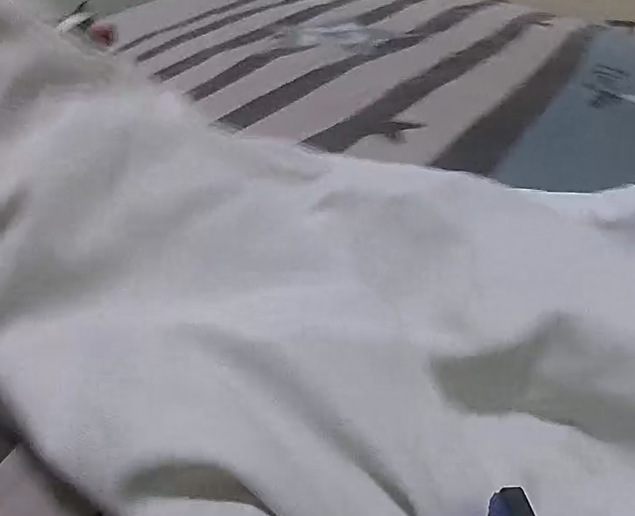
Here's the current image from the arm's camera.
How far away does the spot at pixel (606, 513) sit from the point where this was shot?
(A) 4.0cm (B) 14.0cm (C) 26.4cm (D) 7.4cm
(B) 14.0cm

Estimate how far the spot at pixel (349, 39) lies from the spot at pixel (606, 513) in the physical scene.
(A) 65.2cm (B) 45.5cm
(A) 65.2cm

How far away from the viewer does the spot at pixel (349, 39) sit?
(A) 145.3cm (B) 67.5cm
(B) 67.5cm

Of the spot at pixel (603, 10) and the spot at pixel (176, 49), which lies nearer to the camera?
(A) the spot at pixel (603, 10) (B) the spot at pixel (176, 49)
(B) the spot at pixel (176, 49)

